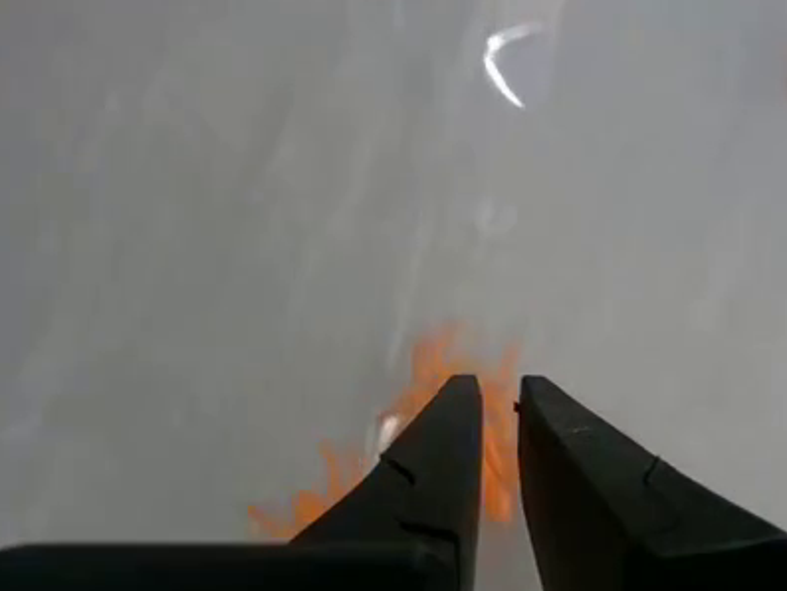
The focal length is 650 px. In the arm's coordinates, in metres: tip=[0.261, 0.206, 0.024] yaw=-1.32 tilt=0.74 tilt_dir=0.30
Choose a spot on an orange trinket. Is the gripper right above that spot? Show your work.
Orange trinket: at (498, 443)
Where the gripper would land: (504, 443)
Error right in the picture ≈ -0.001 m
Error up in the picture ≈ 0.000 m
Picture right, in the arm's axes = (cos(yaw), sin(yaw)) = (cos(-1.32), sin(-1.32)) = (0.248, -0.969)
Picture up, in the arm's axes = (-sin(yaw), cos(yaw)) = (0.969, 0.248)
Move = error right × picture right + error up × picture up = -0.001 × (0.248, -0.969) + 0.000 × (0.969, 0.248) = (0.000, 0.001) m
New position = tip + move = (0.261, 0.206) + (0.000, 0.001) = (0.261, 0.207) m
Length of the move = √(0.000² + 0.001²) = 0.001 m
Lined up (within 0.02 m)? 0.001 < 0.02, so yes
